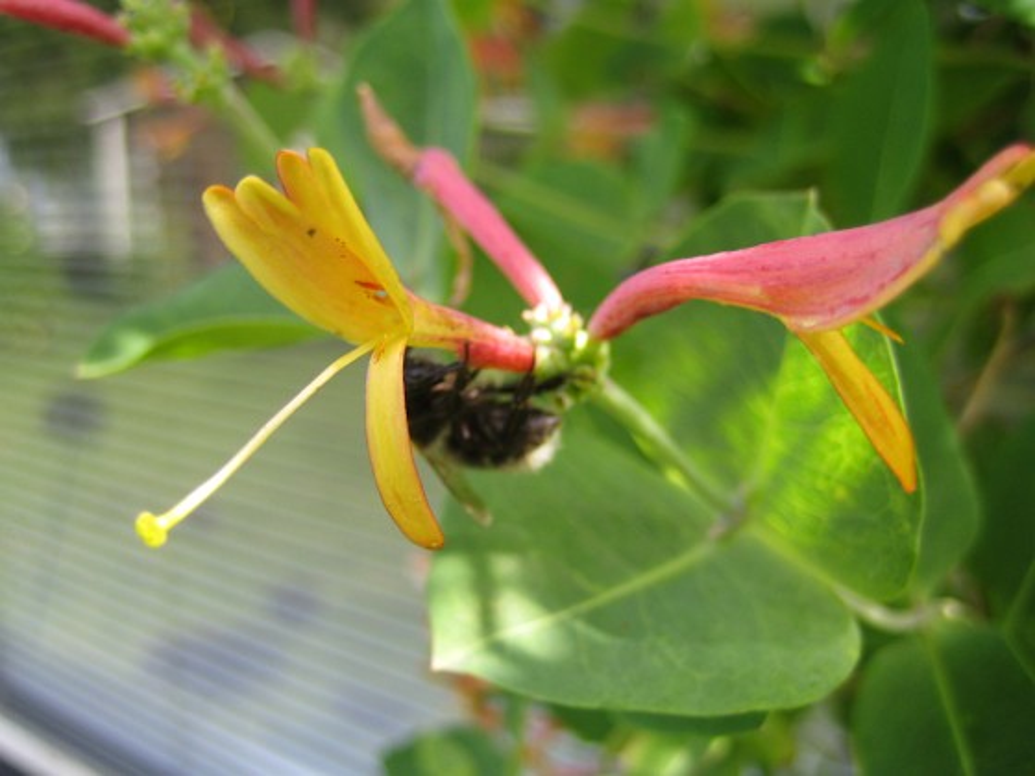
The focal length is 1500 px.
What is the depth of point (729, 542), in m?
0.124
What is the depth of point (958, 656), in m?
0.127
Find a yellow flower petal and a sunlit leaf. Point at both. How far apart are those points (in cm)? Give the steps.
Yellow flower petal: at (396, 448), depth ~ 9.0 cm
Sunlit leaf: at (627, 595), depth ~ 11.9 cm
Difference in the image plane ~ 2.1 cm
Depth difference = 11.9 - 9.0 = 2.9 cm
Straight-line distance = sqrt(difference in the image plane**2 + depth difference**2) = sqrt(2.1**2 + 2.9**2) = 3.6 cm
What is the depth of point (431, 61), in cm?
15.4
